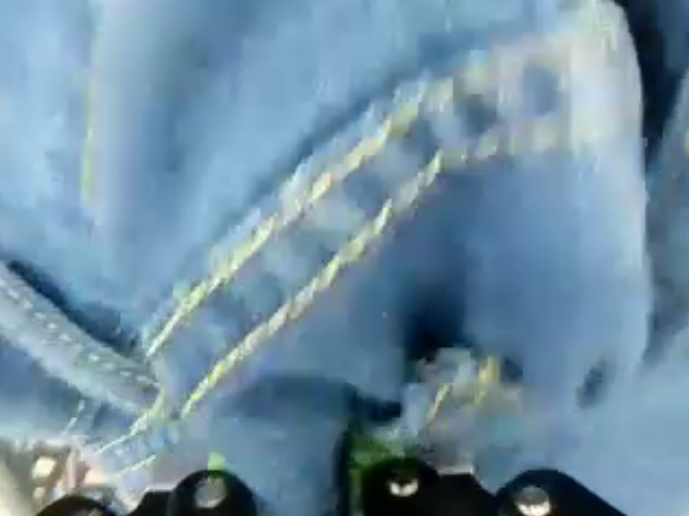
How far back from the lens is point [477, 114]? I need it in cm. roughly 9.8 centimeters
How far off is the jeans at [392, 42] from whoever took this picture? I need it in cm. roughly 9.4 centimeters
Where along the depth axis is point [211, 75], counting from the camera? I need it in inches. roughly 3.9 inches
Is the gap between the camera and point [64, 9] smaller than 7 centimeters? no
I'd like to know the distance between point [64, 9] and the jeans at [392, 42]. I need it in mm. roughly 44 millimeters
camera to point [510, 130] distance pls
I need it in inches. roughly 3.9 inches
